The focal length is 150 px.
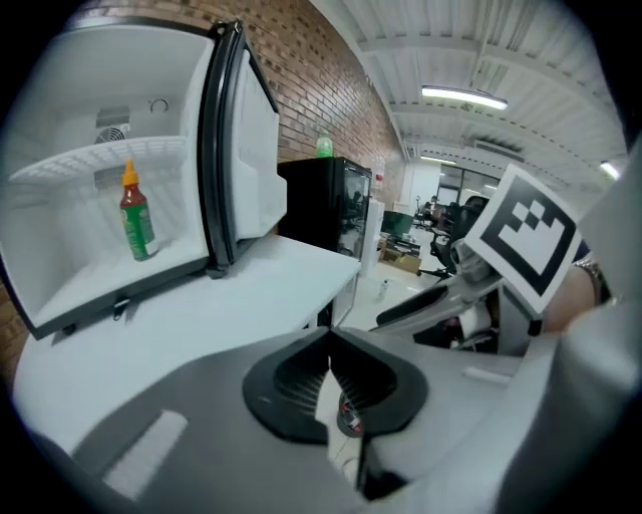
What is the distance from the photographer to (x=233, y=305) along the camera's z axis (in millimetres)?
211

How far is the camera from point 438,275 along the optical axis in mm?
1612

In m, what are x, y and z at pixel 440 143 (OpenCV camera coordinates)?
(3.138, -3.014, 2.917)

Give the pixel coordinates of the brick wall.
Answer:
(311, 71)

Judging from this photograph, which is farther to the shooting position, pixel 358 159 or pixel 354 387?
pixel 358 159

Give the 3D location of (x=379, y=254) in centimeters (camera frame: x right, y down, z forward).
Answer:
(78.3, 0.0, 207.5)

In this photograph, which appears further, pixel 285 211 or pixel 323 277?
pixel 285 211

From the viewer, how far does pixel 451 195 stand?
3986 millimetres

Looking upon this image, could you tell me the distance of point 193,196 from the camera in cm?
19.9

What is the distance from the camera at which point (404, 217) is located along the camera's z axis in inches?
96.80

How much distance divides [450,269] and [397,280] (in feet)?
1.995

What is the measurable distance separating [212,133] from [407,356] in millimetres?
327

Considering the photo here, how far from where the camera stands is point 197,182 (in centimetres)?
19.3

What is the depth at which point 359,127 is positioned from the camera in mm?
1356

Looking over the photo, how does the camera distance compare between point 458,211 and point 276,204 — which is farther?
point 458,211

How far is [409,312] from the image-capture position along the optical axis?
0.529 ft

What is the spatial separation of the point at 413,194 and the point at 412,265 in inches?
155.46

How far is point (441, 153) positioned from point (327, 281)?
19.720 ft
